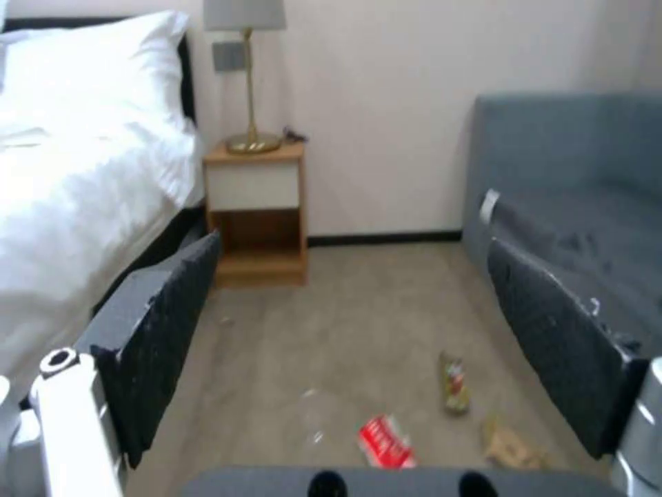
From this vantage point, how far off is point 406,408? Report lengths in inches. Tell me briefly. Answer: 38.4 inches or so.
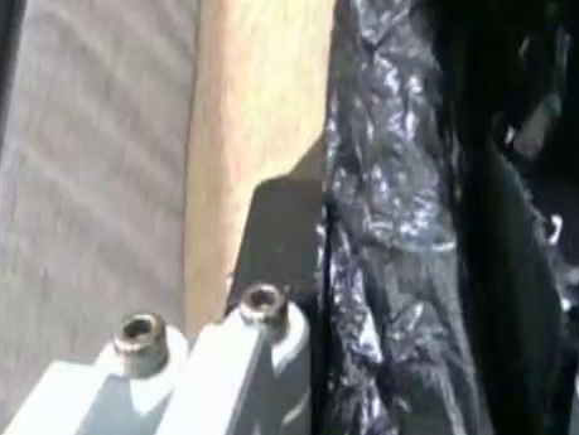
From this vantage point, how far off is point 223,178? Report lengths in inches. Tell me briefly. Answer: 22.5 inches or so.
